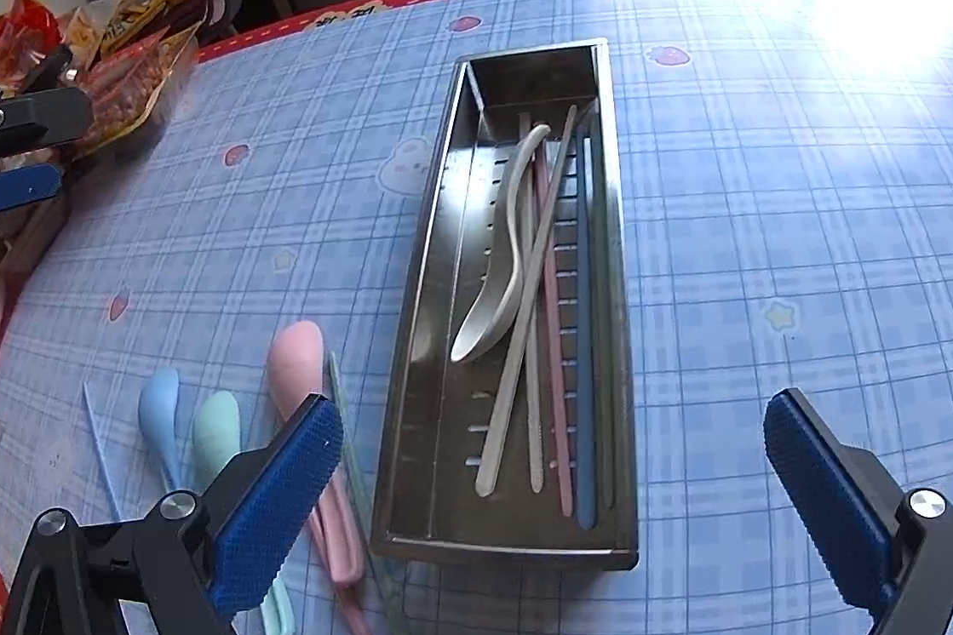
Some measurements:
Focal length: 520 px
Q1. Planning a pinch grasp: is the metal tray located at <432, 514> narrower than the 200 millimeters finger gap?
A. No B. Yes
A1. B.

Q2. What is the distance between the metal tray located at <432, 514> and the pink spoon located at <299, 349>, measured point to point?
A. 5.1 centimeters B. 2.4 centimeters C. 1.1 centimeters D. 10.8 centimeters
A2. D.

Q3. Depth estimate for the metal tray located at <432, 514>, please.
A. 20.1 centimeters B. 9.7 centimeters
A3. A.

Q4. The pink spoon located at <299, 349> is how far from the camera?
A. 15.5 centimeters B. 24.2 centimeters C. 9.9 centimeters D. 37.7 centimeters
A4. B.

